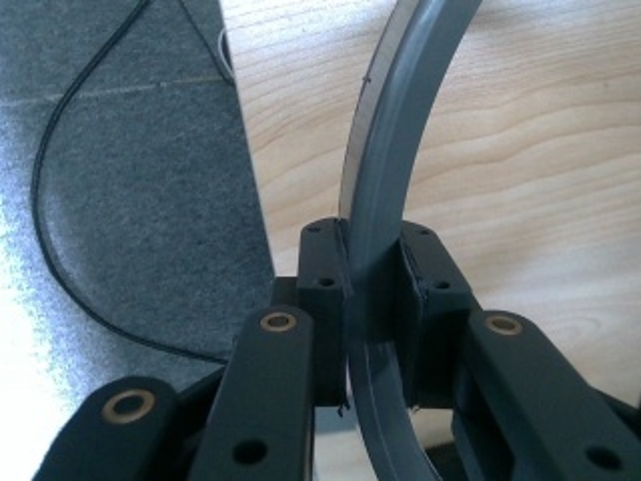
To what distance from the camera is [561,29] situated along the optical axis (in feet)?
0.690

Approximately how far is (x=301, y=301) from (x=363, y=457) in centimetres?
22.4

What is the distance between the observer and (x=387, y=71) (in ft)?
0.275

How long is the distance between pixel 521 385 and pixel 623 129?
230mm

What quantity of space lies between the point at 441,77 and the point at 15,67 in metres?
0.893

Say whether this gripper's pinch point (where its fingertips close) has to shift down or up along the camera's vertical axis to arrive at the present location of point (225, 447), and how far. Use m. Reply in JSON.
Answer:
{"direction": "down", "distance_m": 0.017}

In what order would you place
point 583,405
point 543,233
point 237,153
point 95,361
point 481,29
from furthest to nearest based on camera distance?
point 95,361
point 237,153
point 543,233
point 481,29
point 583,405

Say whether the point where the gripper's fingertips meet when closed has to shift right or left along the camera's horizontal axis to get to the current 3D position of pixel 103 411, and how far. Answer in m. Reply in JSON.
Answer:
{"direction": "left", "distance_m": 0.040}

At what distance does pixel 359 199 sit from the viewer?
90 mm

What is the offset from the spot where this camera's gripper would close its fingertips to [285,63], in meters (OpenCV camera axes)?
(-0.027, -0.090, 0.089)

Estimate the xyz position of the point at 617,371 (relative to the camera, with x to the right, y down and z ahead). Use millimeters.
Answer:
(189, 83, 270)

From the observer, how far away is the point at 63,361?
892 mm

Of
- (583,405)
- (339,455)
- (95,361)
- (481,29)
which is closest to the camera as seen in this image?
(583,405)

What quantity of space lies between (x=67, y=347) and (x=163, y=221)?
33.4 cm

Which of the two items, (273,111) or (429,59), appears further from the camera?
(273,111)

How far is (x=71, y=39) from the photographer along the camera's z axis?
2.426 feet

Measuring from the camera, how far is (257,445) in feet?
0.170

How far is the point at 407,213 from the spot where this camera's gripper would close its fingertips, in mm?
123

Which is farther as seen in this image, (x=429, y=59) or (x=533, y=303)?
(x=533, y=303)

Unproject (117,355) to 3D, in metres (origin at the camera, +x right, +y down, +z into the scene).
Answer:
(-0.420, 0.238, 0.902)

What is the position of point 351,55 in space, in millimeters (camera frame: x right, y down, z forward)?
(15, -87, 204)

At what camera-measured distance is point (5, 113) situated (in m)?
0.759

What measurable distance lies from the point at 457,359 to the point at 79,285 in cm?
92.2

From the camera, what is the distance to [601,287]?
0.832ft

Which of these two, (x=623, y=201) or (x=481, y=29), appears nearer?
(x=481, y=29)

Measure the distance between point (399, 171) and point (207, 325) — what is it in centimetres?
87.6

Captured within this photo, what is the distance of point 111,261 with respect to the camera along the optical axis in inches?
33.39
